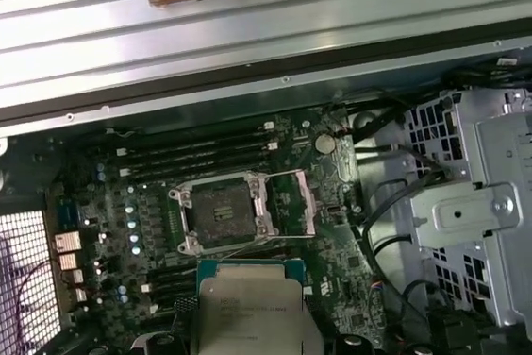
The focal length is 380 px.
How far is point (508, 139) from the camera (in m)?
0.301
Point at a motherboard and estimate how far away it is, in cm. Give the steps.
Position in the image: (262, 187)
Edge pixels: (59, 256), (348, 226)
Span in the image = sqrt((348 - 59)^2 + (256 - 226)^2) = 291 px
Actual span ≈ 28.3 cm
Depth = focal length * actual span / span in the image = 380 * 28.3 / 291 = 37.0 cm
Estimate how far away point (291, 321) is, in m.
0.152
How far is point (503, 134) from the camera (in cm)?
30.1
